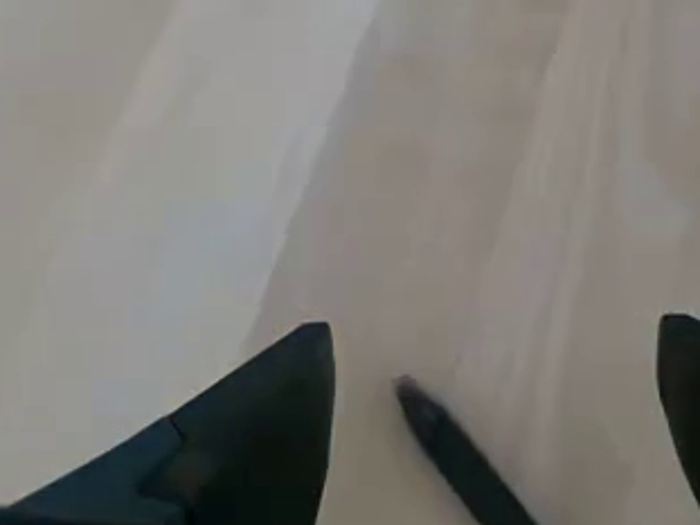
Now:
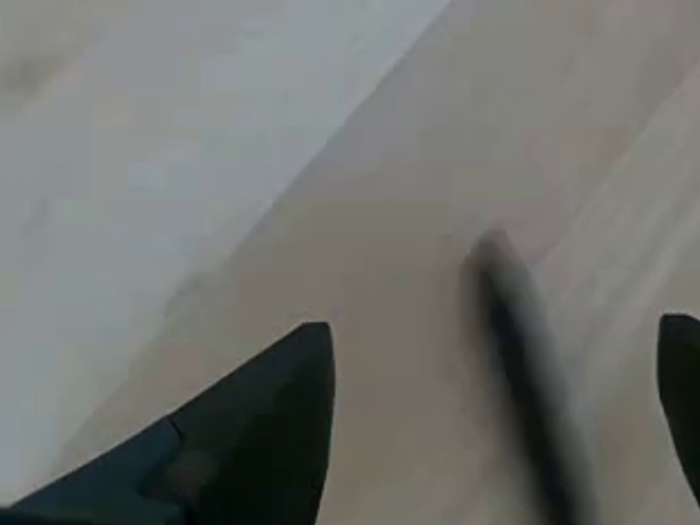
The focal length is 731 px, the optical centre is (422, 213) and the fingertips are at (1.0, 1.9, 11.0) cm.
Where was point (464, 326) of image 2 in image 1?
[407, 454]
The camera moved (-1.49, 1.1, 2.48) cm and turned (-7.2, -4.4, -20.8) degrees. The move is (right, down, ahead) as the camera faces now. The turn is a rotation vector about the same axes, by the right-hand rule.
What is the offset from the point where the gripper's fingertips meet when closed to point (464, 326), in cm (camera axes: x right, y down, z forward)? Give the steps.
In image 1: (407, 454)
Lens distortion: small
With the camera's turn undone = (407, 454) rotated by (7.2, 4.4, 20.8) degrees = (396, 347)
Shift in x = 396 - 464 = -68 px
Pixels from centre = 396 - 422 = -26 px
Depth = (focal length * move right - pixels from centre * move ahead) / shift = (731 * (-1.49) - (-26) * 2.48) / (-68) = (-1089.19 - (-64.48)) / (-68) = -1024.71 / (-68) = 15.1 cm
Right of the camera = (x - centre x) * depth / focal length = (464 - 422) * 15.1 / 731 = 0.9 cm
Down from the camera = (y - centre y) * depth / focal length = (326 - 213) * 15.1 / 731 = 2.3 cm
From the fingertips = (right, down, depth) - fingertips = (0.9, 2.3, 15.1) - (1.0, 1.9, 11.0) = (-0.1, 0.4, 4.1) cm
Between the fingers? no
